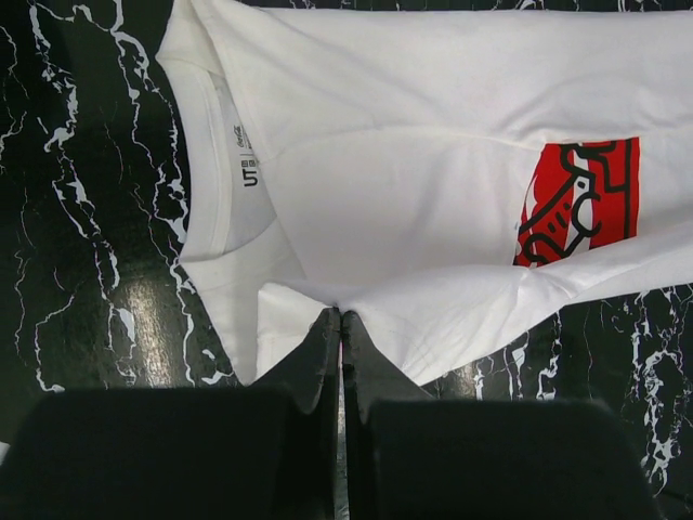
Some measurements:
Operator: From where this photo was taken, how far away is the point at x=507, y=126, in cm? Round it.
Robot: 37
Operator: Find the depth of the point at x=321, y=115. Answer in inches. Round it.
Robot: 13
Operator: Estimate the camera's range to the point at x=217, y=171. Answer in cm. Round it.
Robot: 31
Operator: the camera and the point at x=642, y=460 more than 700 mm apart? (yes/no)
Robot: no
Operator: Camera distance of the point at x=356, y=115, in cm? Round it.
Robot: 34
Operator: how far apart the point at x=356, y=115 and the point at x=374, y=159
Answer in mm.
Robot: 37
